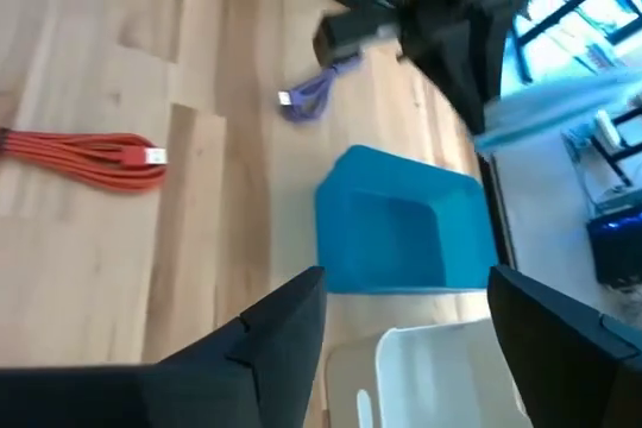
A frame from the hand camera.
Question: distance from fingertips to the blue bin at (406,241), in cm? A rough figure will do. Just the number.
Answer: 31

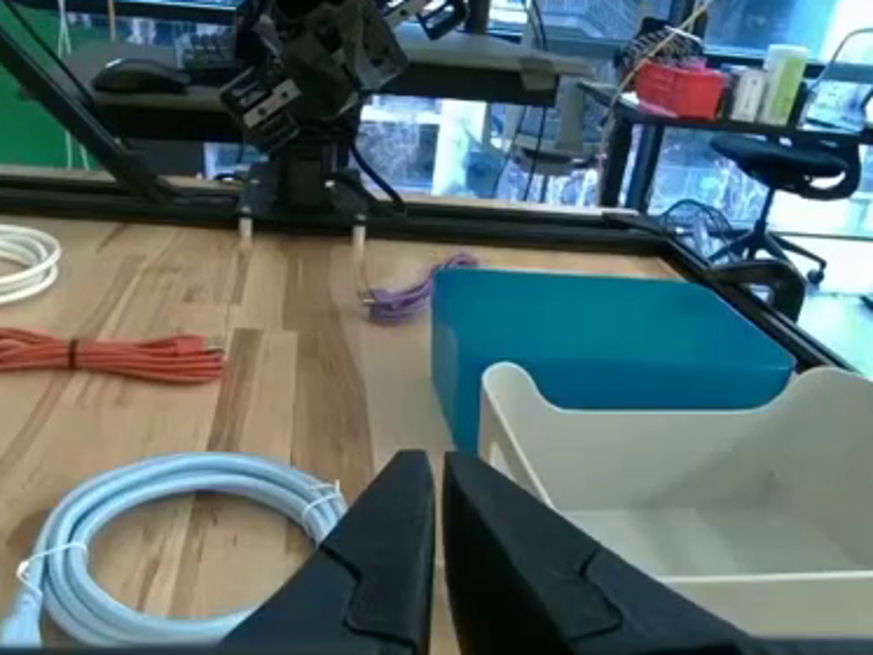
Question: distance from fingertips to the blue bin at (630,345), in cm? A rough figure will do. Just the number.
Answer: 33

